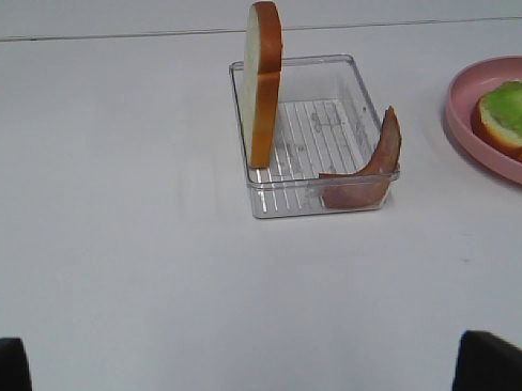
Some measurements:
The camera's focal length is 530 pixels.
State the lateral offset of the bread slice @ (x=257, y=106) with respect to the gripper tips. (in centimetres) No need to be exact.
2 cm right
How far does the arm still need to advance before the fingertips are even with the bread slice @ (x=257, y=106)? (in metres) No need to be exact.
0.38 m
